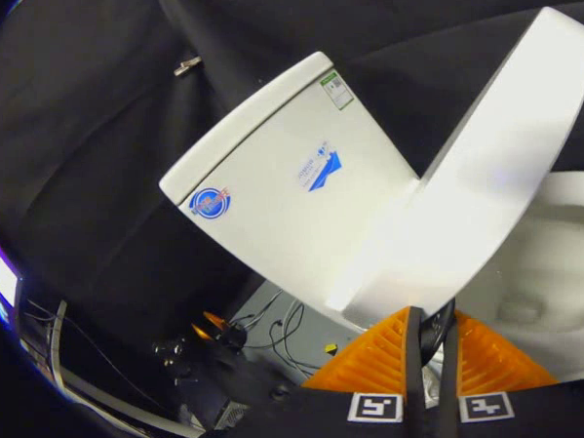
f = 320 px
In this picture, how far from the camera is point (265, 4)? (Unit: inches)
I'd say 30.2 inches.

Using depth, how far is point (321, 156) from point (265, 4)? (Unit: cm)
Around 70.7 centimeters, point to point.

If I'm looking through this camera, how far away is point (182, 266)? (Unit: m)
Its depth is about 1.167 meters.

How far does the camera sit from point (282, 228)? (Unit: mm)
Approximately 440 millimeters.

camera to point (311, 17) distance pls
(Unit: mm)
I'd say 697 millimeters.

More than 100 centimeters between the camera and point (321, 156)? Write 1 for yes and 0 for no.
0

